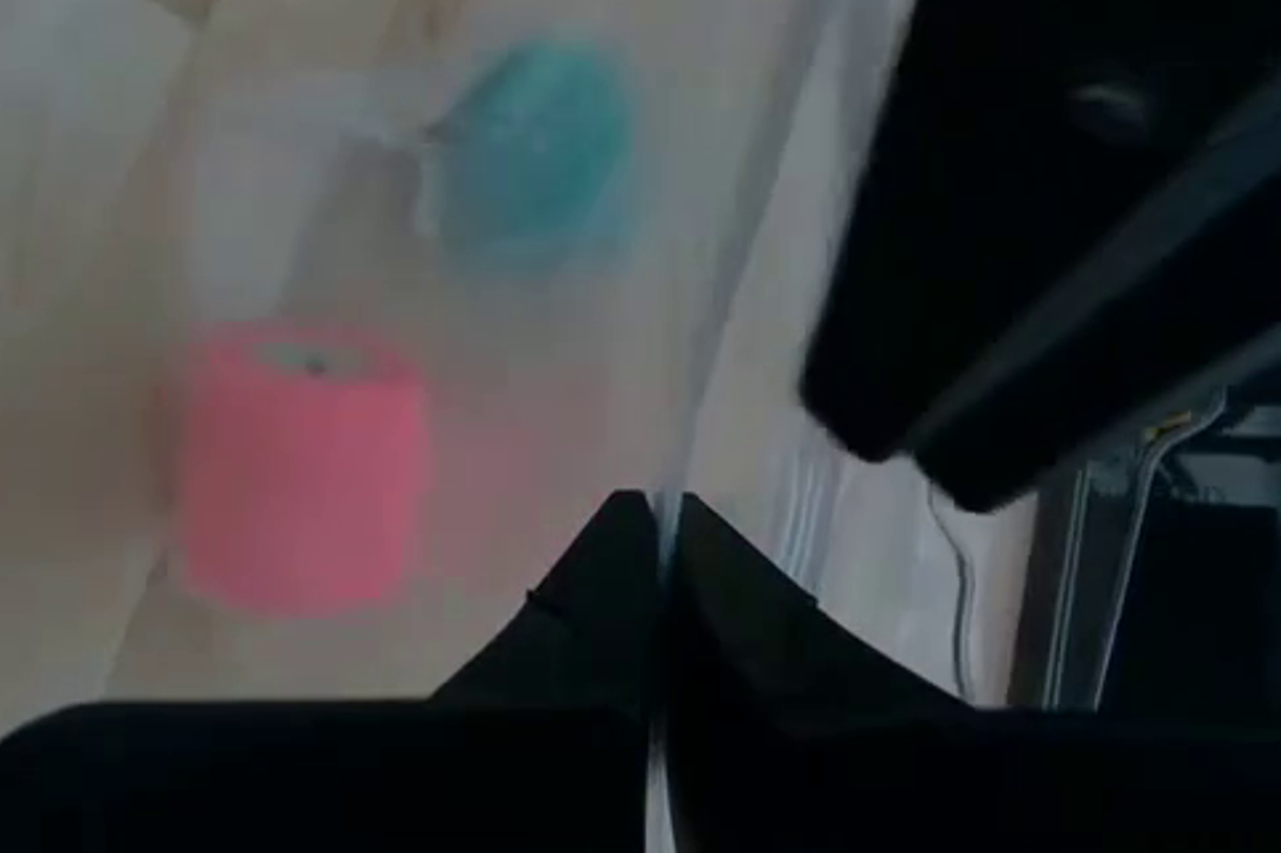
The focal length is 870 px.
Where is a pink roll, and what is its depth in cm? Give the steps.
Position in the image: (304, 476)
Opposite edges: (293, 612), (314, 331)
Span in pixels = sqrt((314 - 293)^2 + (612 - 331)^2) = 282 px
Real span ≈ 7.5 cm
Depth = focal length * real span / span in pixels = 870 * 7.5 / 282 = 23.1 cm
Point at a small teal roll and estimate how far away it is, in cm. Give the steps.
Position in the image: (535, 134)
Opposite edges: (534, 43), (534, 264)
Span in pixels = 264 - 43 = 221 px
Real span ≈ 7.4 cm
Depth = focal length * real span / span in pixels = 870 * 7.4 / 221 = 29.1 cm
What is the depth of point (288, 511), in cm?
22.8
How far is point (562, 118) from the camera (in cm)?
29.2
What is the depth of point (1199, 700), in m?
1.675
